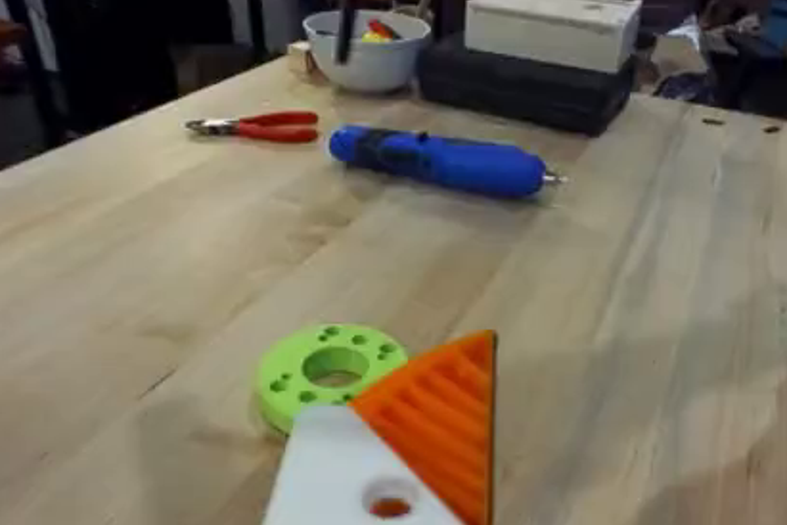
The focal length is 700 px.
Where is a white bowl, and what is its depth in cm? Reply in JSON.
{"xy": [380, 66], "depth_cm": 81.2}
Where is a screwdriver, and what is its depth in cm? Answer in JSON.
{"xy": [491, 169], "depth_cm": 61.9}
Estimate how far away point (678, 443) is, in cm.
40.3
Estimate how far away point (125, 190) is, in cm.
60.6
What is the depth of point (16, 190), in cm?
59.3
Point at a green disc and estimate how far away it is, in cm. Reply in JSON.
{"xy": [334, 359], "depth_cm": 42.0}
